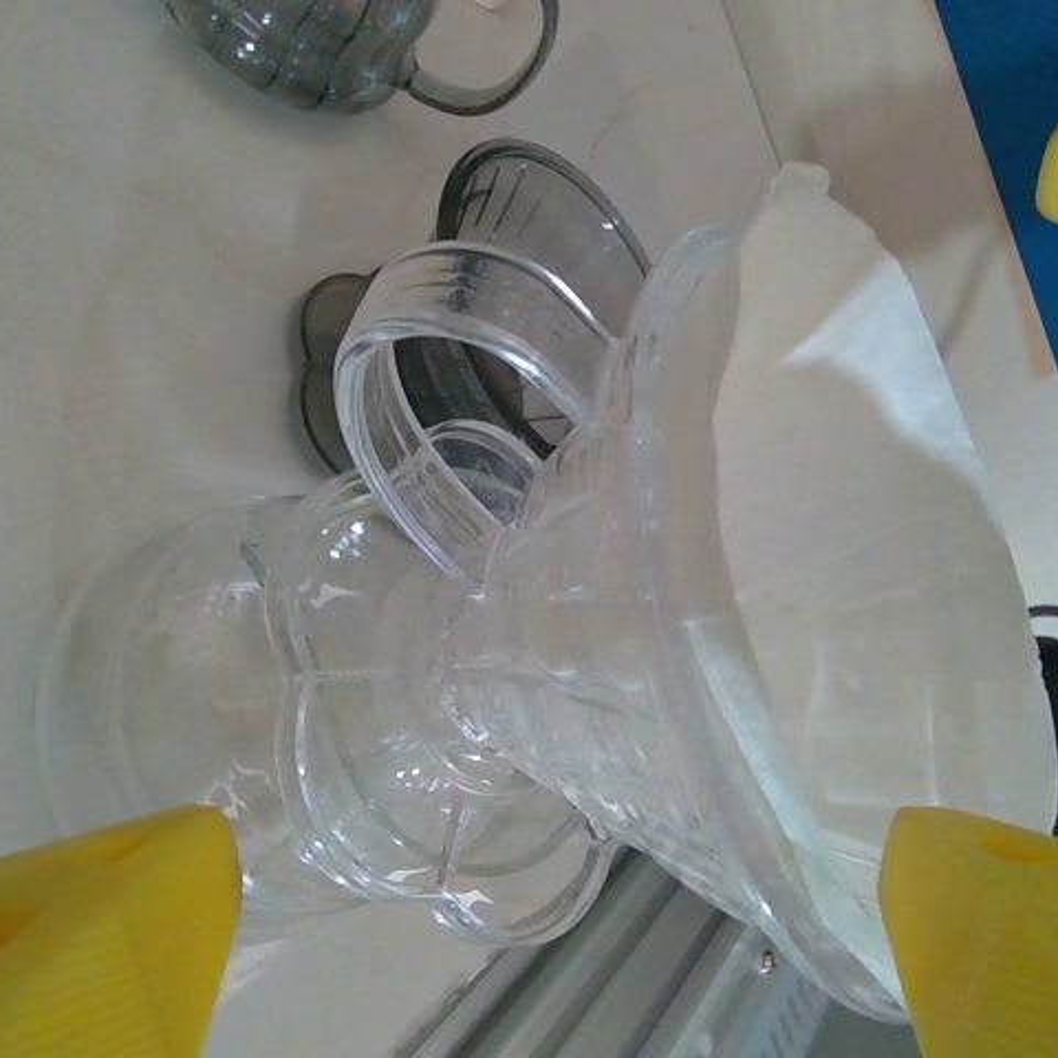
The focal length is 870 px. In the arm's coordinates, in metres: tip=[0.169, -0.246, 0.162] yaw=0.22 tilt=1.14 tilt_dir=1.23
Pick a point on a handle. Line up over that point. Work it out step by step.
Handle: at (437, 93)
Going straight down, the gripper lands at: (562, 850)
Error right in the picture ≈ 0.065 m, ignoring height (the point only appears left of the landing spot because of the viewpoint)
Error up in the picture ≈ 0.271 m
Picture right, in the arm's axes = (cos(yaw), sin(yaw)) = (cos(0.22), sin(0.22)) = (0.976, 0.218)
Picture up, in the arm's axes = (-sin(yaw), cos(yaw)) = (-0.218, 0.976)
Move = error right × picture right + error up × picture up = 0.065 × (0.976, 0.218) + 0.271 × (-0.218, 0.976) = (0.004, 0.279) m
Goal = tip + move = (0.169, -0.246) + (0.004, 0.279) = (0.173, 0.033) m
Length of the move = √(0.004² + 0.279²) = 0.279 m
Lined up before moving (within 0.02 m)? 0.279 ≥ 0.02, so no
